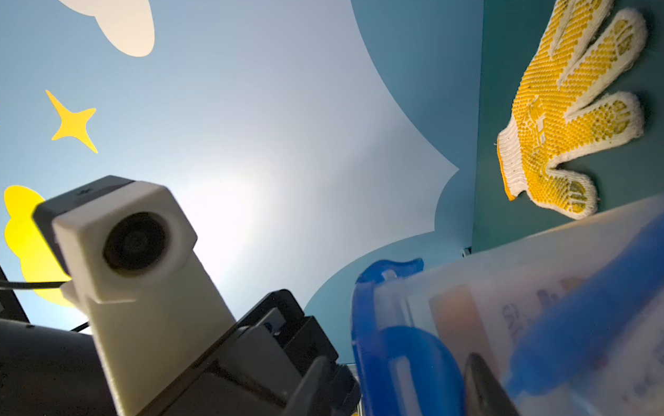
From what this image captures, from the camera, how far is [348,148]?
23.96 inches

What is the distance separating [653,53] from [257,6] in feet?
1.669

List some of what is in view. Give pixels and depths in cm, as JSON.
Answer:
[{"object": "yellow glove", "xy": [565, 102], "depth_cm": 23.8}]

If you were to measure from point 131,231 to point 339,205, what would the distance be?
531mm

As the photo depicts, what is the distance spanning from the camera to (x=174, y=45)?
22.56 inches

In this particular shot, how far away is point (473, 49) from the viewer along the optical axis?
1.646 feet

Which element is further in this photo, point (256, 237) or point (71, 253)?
point (256, 237)

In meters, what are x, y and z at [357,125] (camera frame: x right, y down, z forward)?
(0.047, -0.132, 0.589)

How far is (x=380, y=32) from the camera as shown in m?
0.519

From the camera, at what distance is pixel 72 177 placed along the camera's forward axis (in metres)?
0.701

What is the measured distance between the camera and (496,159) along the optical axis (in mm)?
431

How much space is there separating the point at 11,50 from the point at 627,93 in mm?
803

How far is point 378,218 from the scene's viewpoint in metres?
0.659

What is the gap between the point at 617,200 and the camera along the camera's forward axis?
194 mm

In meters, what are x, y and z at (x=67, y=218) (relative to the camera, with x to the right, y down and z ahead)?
(-0.082, 0.002, 0.128)

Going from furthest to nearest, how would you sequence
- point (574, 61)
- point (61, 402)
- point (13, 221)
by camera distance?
point (13, 221) → point (574, 61) → point (61, 402)

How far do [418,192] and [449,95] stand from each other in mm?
169

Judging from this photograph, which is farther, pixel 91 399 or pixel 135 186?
pixel 91 399
